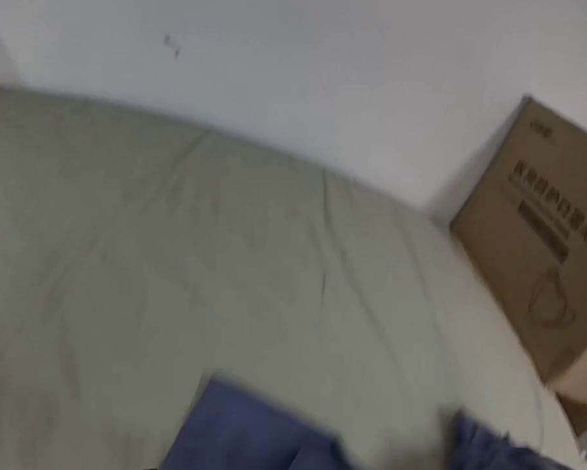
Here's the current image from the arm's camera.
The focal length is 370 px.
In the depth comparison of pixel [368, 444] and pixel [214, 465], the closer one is pixel [214, 465].
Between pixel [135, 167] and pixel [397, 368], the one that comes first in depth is pixel [397, 368].
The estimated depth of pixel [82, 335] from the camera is 26 cm.
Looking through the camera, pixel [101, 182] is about 46 cm away.
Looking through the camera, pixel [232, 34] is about 77 cm away.
